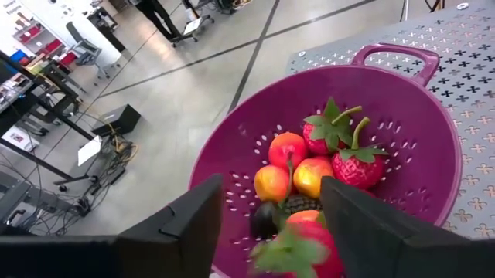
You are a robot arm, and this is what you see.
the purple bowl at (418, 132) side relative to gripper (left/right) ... Right.
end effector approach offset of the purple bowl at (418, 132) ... 3.3 centimetres.
